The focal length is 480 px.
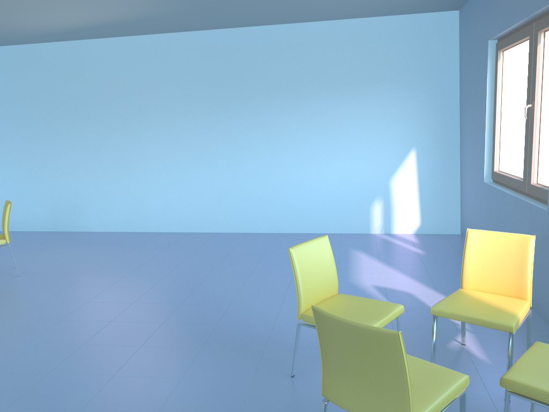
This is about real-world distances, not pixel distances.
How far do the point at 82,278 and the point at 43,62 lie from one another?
336 centimetres

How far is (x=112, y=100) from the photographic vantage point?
606cm

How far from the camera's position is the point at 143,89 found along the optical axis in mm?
5988

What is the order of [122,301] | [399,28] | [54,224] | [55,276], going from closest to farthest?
[122,301]
[55,276]
[399,28]
[54,224]

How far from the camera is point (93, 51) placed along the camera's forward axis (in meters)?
6.08

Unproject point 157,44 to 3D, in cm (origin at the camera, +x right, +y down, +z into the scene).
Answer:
(-146, -202, 594)

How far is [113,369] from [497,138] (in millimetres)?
3622

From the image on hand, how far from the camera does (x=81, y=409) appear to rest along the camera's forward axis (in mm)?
2305

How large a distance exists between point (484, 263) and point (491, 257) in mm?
49

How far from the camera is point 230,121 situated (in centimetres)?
582

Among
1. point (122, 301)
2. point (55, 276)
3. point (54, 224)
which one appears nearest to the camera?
point (122, 301)

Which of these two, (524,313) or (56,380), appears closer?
(524,313)

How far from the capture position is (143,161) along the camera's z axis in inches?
241

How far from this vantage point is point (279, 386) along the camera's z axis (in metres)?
2.43

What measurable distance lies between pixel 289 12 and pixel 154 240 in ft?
10.0

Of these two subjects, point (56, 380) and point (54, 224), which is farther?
point (54, 224)

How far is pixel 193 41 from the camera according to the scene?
586cm

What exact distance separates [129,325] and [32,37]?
14.2 feet

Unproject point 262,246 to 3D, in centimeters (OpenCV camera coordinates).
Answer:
(-13, 45, 527)

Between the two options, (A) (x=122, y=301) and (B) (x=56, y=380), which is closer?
(B) (x=56, y=380)

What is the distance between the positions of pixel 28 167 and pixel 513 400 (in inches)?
250

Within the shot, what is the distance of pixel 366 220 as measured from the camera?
5.64 metres

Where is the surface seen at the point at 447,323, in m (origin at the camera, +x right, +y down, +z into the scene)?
(1.12, 0.76, 3.09)
